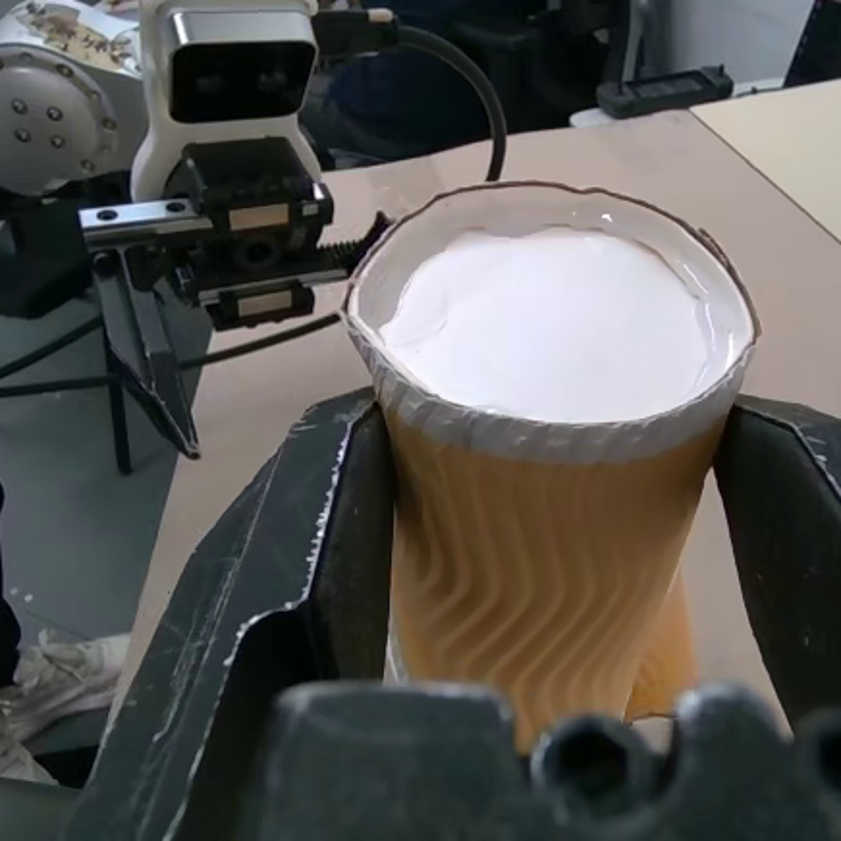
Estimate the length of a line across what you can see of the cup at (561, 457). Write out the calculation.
Real span ≈ 4.0 cm
Opposite edges: (399, 483), (721, 432)
Apparent span = sqrt((721 - 399)^2 + (483 - 432)^2) = 326 px
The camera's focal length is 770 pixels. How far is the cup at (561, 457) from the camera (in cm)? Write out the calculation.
Distance from the camera = focal length * real span / apparent span = 770 * 4.0 / 326 = 9.4 cm
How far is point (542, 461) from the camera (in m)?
0.081
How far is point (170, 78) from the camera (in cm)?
20.5
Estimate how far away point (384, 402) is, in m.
0.092
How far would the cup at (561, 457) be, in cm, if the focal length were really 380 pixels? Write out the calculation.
Distance from the camera = focal length * real span / apparent span = 380 * 4.0 / 326 = 4.7 cm
